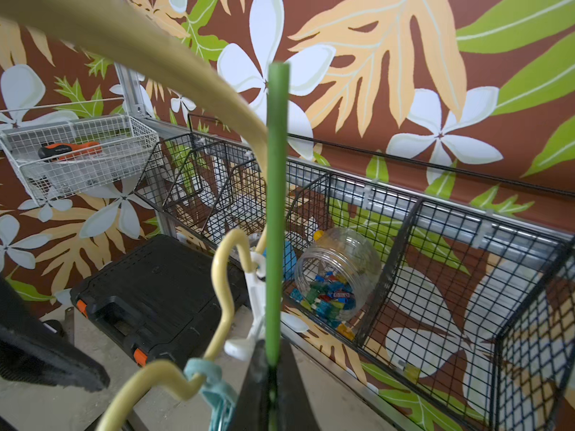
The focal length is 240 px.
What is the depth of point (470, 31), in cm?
21.3
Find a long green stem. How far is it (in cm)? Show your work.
Location: (275, 253)
Edges: (270, 367), (279, 63)
Span in pixels = √((279 − 270)² + (367 − 63)²) = 304 px
True span ≈ 8.0 cm
Depth = focal length × true span / span in pixels = 240 × 8.0 / 304 = 6.3 cm
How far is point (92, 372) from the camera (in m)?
0.11
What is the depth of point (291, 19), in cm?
30.9
